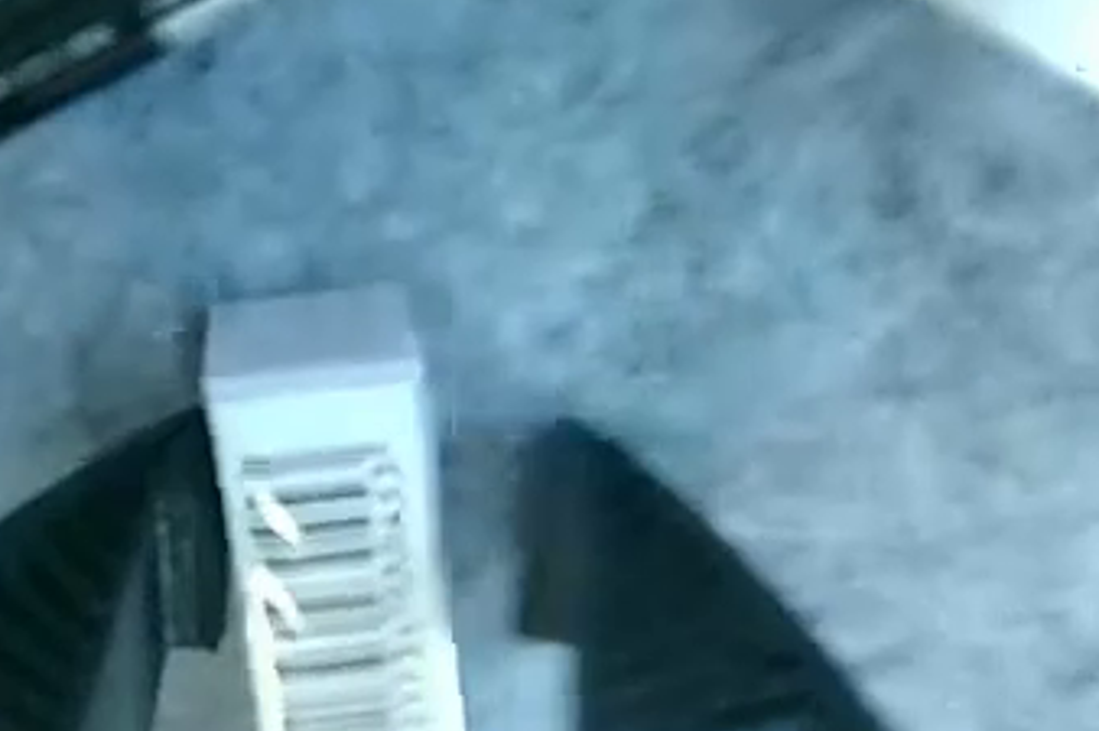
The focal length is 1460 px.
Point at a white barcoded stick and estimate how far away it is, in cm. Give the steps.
Location: (313, 648)
Edges: (246, 645), (445, 617)
Size in the image = sqrt((445 - 246)**2 + (645 - 617)**2) = 201 px
Physical size ~ 1.5 cm
Distance = focal length * physical size / size in the image = 1460 * 1.5 / 201 = 10.9 cm
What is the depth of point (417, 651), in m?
0.11
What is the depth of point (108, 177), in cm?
11.0
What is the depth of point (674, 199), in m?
0.11
